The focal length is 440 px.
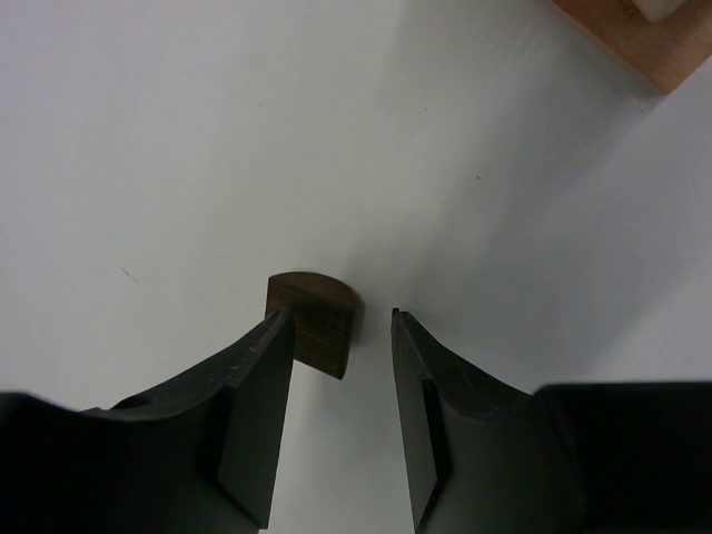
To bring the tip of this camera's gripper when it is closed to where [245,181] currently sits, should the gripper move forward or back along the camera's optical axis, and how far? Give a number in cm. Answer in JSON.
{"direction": "forward", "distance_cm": 2.1}

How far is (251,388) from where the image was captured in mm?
92

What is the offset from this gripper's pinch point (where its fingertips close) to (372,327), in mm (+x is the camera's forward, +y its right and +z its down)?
(14, 11, 4)

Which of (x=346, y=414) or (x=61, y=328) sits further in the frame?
(x=61, y=328)

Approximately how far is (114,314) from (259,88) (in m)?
0.164

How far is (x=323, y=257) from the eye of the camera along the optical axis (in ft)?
0.538

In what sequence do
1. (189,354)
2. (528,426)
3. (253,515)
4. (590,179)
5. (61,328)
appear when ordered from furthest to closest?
(61,328) > (189,354) > (590,179) > (253,515) > (528,426)

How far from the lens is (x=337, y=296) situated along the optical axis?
15.1cm

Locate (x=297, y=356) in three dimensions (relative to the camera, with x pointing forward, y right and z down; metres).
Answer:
(0.162, -0.023, 0.033)

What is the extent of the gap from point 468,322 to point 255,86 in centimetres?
11.2

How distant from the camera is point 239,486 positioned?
0.082 metres

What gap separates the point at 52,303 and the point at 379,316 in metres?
0.233

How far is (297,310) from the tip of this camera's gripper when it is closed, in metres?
0.017

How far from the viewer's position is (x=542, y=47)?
111 mm

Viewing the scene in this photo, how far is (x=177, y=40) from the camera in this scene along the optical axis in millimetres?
166

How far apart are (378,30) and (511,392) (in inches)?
4.27

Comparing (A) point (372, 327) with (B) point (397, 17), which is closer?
(B) point (397, 17)

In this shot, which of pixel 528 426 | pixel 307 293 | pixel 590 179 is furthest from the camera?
pixel 307 293

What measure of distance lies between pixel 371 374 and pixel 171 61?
14.6cm

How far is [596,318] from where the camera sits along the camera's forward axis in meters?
0.125

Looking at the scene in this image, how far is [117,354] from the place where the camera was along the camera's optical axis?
0.840 feet

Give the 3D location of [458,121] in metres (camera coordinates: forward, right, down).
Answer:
(0.127, 0.029, -0.042)

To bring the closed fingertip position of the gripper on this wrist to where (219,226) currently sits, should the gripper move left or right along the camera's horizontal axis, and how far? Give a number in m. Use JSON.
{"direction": "left", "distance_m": 0.053}

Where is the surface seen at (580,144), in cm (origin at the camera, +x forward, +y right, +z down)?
(11.4, 5.8, -3.3)

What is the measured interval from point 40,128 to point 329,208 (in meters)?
0.177

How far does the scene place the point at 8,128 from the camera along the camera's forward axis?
23.8 centimetres

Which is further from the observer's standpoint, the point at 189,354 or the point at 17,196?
the point at 17,196
